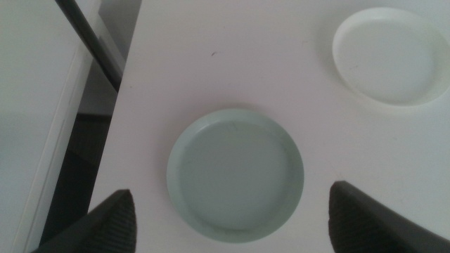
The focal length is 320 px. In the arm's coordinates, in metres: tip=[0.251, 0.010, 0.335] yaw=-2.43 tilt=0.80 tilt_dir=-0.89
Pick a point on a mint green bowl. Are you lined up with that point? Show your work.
Mint green bowl: at (236, 173)
Spot straight below the gripper: below the image
Offset right in the image ≈ 0.020 m
Offset up in the image ≈ 0.106 m
Image right, in the arm's axes = (cos(yaw), sin(yaw)) = (cos(-2.43), sin(-2.43)) = (-0.757, -0.653)
Image up, in the arm's axes = (-sin(yaw), cos(yaw)) = (0.653, -0.757)
Move = offset right × image right + offset up × image up = 0.020 × (-0.757, -0.653) + 0.106 × (0.653, -0.757) = (0.054, -0.093) m
Goal = tip + move = (0.251, 0.010) + (0.054, -0.093) = (0.305, -0.083) m
Length of the move = √(0.054² + (-0.093)²) = 0.108 m
Lined up (within 0.02 m)? 0.108 ≥ 0.02, so no
